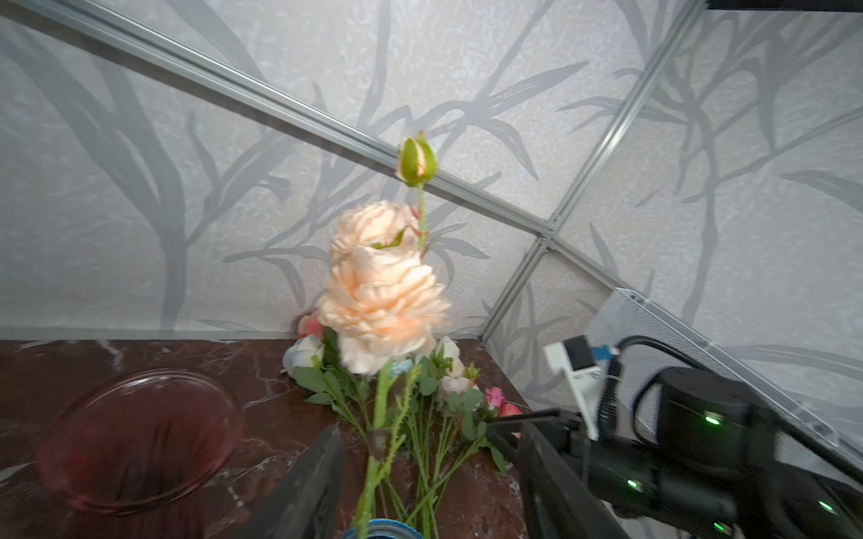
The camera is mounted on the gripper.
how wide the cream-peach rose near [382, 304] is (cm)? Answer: 6.0
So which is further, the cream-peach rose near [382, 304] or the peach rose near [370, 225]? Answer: peach rose
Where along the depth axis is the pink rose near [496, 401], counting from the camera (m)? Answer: 0.682
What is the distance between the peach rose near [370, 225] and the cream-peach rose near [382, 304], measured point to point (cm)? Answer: 6.4
